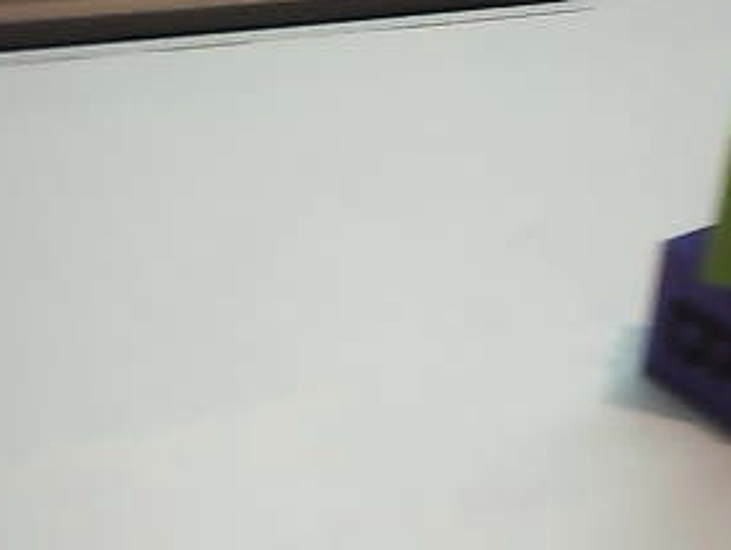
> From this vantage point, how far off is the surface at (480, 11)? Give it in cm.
73.8 cm
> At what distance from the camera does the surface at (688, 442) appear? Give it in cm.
36.9 cm
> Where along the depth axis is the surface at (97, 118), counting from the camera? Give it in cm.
57.1 cm
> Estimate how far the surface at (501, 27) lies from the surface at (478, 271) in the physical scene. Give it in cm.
29.9 cm
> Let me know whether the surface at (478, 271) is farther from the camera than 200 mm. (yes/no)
yes
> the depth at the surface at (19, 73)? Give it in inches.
24.2 in
